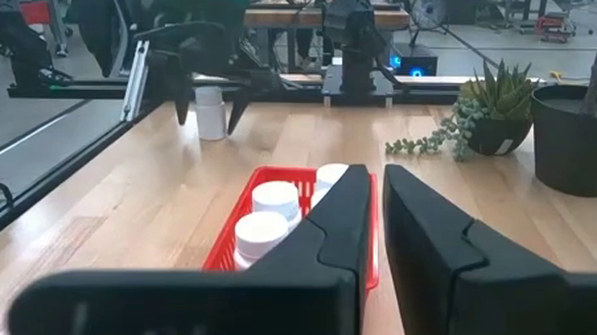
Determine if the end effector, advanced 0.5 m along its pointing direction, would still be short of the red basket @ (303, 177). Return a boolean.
false

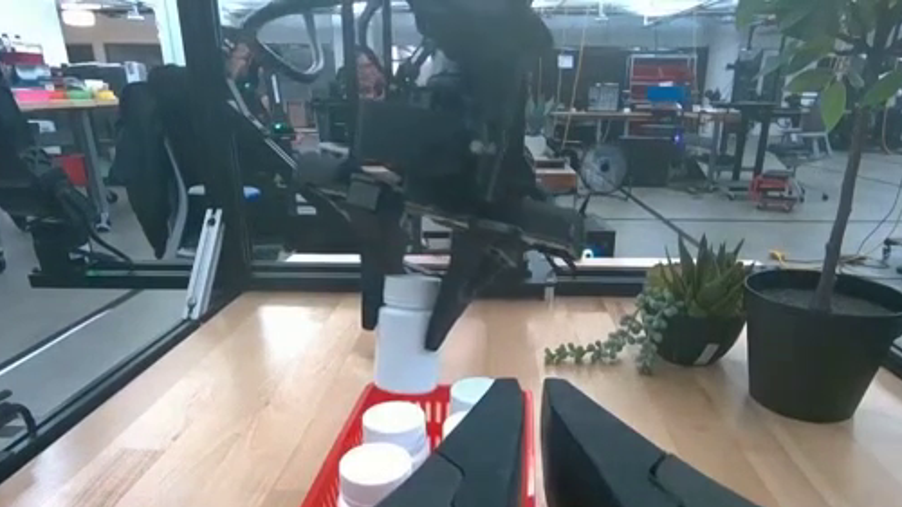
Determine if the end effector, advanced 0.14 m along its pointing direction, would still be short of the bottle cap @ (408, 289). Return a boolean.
true

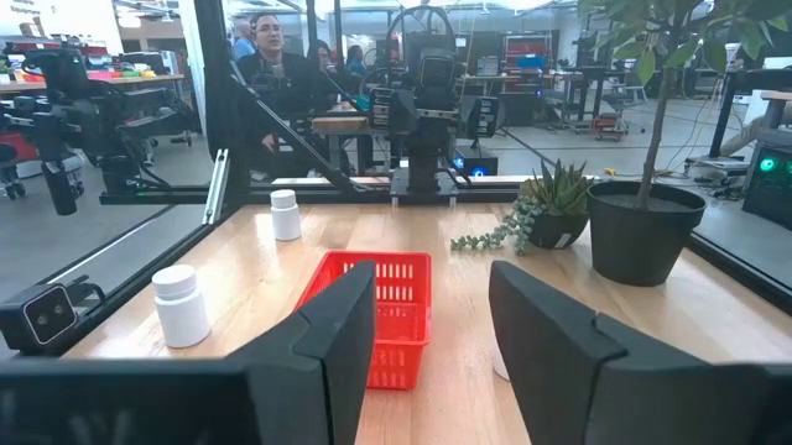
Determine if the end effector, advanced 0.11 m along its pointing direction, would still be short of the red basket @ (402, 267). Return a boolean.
true

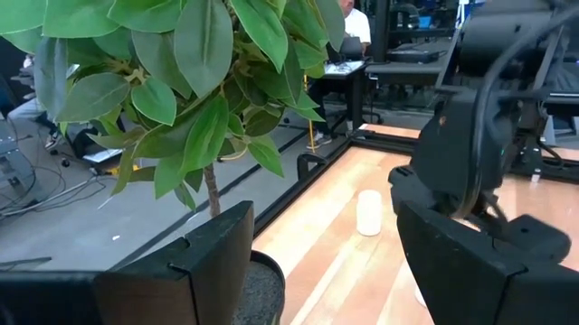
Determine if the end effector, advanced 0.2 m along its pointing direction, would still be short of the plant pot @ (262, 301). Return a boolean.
false

